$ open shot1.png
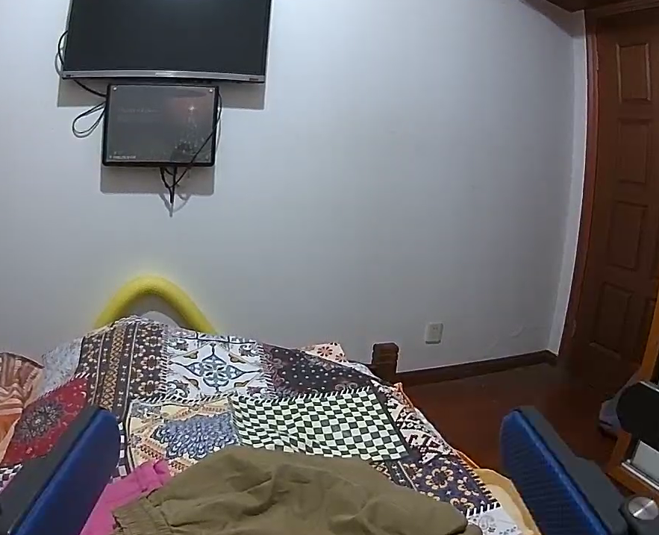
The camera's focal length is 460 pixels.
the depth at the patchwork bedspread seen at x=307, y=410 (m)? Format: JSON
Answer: {"result_m": 0.76}
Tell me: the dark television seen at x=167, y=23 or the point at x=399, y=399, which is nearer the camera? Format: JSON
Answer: {"result": "point at x=399, y=399"}
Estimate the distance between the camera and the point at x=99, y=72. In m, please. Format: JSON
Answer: {"result_m": 1.31}
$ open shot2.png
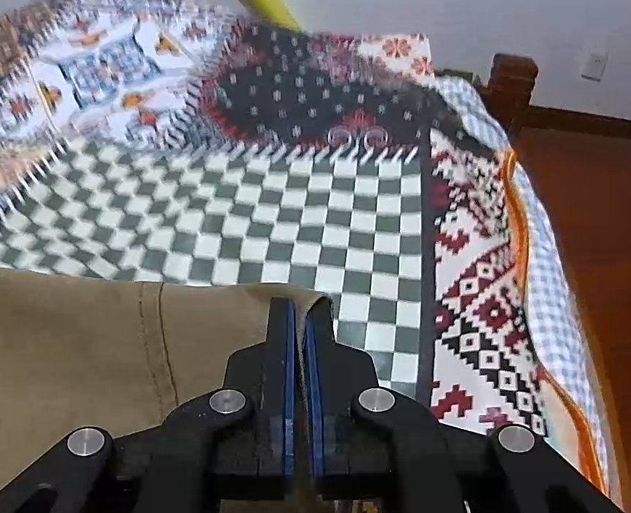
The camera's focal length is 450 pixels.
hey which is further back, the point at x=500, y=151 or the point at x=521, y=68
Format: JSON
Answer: {"result": "point at x=521, y=68"}
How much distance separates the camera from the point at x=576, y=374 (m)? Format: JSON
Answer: {"result_m": 0.30}
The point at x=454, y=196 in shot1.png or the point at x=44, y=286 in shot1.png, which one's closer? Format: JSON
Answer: {"result": "point at x=44, y=286 in shot1.png"}
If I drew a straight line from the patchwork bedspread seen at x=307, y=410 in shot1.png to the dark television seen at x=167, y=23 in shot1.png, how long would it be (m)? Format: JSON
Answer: {"result_m": 1.34}
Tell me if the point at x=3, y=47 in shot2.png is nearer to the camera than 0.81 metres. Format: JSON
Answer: {"result": true}
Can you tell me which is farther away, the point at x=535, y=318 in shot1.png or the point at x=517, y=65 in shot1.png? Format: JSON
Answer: {"result": "point at x=535, y=318 in shot1.png"}
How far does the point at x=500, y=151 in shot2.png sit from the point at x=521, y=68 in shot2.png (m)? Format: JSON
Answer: {"result_m": 0.35}
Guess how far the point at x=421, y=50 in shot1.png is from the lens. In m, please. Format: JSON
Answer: {"result_m": 1.77}
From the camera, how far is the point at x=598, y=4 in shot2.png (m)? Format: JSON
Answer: {"result_m": 1.00}
